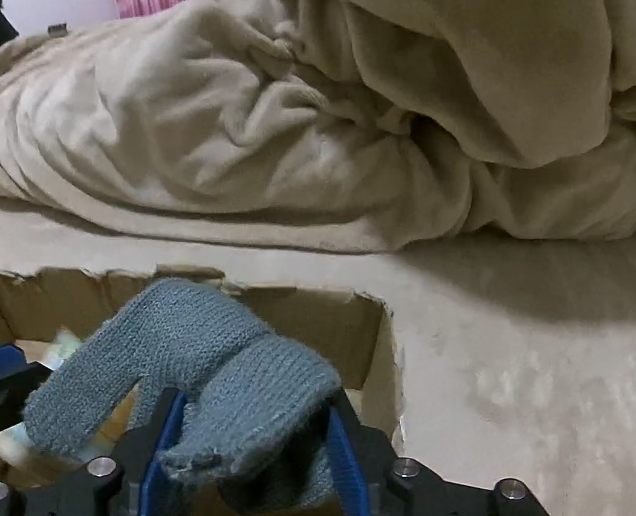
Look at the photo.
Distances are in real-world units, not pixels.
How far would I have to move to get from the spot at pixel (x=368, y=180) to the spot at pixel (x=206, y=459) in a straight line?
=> 25 cm
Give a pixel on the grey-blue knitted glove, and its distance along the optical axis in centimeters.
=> (x=197, y=362), 11 cm
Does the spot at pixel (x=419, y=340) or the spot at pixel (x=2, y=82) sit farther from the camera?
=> the spot at pixel (x=2, y=82)
